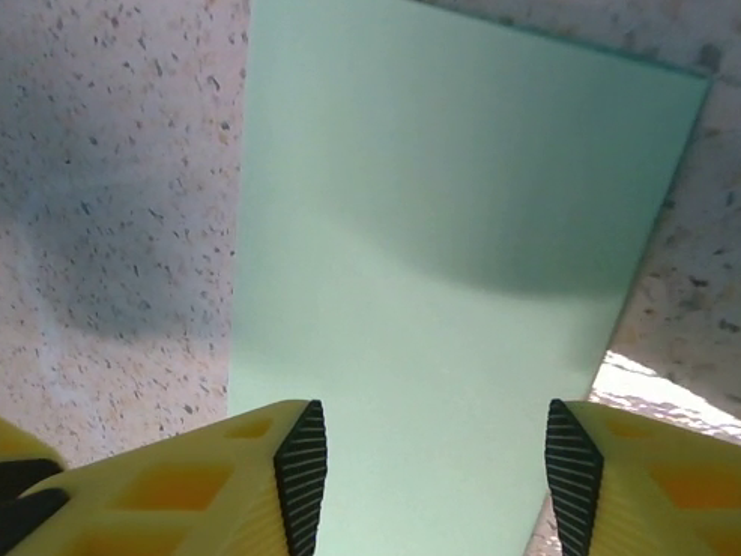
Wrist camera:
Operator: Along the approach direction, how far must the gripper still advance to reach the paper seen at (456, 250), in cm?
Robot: Looks like 3.4 centimeters.
